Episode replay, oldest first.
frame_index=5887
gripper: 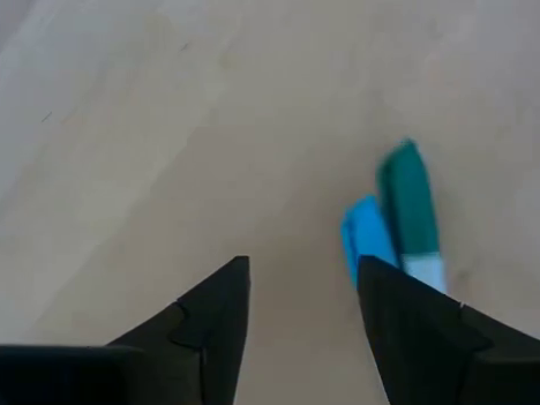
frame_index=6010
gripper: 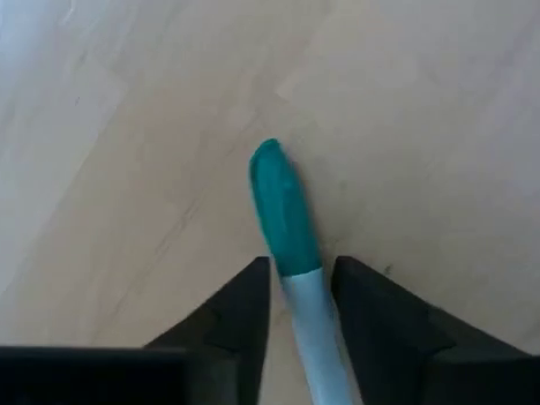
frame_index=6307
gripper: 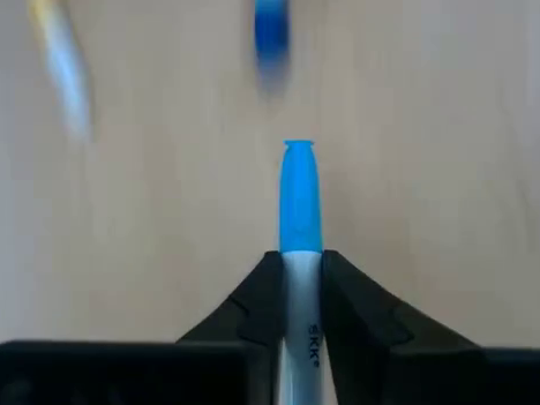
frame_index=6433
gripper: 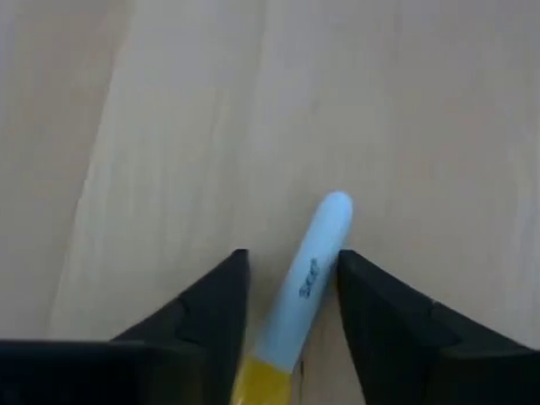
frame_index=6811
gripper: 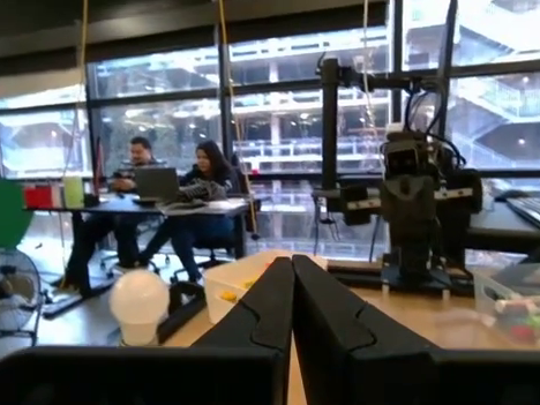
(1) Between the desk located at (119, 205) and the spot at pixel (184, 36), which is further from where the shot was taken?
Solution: The spot at pixel (184, 36).
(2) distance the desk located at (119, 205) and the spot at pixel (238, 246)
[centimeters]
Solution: 82.8 cm.
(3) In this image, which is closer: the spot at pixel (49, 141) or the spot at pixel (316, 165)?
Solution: The spot at pixel (316, 165).
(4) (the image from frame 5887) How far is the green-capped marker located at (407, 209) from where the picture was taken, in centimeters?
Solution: 12.3 cm.
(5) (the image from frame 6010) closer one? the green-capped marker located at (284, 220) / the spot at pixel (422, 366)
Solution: The spot at pixel (422, 366).
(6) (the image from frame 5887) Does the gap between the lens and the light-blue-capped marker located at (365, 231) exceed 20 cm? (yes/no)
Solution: No.
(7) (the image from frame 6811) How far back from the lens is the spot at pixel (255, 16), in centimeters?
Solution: 281.9 cm.
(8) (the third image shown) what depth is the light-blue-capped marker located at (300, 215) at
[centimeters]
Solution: 10.3 cm.
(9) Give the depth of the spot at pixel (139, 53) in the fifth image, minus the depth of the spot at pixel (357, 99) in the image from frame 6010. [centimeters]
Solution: 316.0 cm.
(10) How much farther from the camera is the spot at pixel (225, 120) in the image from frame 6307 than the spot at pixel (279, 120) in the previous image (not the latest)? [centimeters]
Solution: 7.1 cm.
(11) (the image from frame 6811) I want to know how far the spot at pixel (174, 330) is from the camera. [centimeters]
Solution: 58.3 cm.
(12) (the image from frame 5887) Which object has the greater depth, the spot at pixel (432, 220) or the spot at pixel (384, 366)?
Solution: The spot at pixel (432, 220).
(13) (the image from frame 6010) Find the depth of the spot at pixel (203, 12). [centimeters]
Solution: 11.6 cm.
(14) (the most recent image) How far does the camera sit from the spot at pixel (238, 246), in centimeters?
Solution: 235.9 cm.
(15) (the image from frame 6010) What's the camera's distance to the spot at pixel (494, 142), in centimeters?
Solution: 9.3 cm.
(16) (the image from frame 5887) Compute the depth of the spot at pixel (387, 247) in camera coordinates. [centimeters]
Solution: 12.4 cm.
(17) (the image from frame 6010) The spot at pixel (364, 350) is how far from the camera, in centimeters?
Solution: 8.4 cm.
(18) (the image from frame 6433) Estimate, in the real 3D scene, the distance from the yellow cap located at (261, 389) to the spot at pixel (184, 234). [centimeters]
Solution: 4.1 cm.
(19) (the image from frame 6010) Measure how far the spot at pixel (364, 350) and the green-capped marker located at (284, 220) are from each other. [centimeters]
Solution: 3.6 cm.
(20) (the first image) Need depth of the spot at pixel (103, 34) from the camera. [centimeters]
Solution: 15.3 cm.
